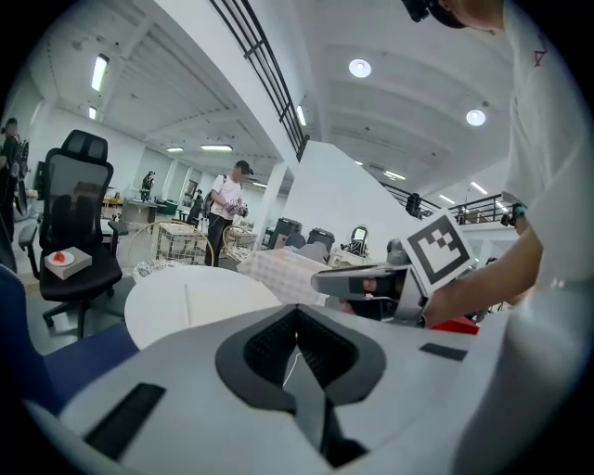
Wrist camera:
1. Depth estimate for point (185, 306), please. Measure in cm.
Point (185, 306) is at a depth of 22.9 centimetres.
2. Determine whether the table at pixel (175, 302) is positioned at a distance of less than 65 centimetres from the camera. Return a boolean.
true
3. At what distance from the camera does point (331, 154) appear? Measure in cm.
From the lens, point (331, 154) is about 370.6 centimetres away.
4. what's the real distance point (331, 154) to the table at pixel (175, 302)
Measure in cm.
The table at pixel (175, 302) lies at a distance from point (331, 154) of about 452.2 centimetres.
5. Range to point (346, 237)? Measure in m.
Point (346, 237) is at a depth of 3.635 metres.
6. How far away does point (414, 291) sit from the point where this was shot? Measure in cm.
Relative to the camera, point (414, 291) sits at a depth of 10.3 centimetres.
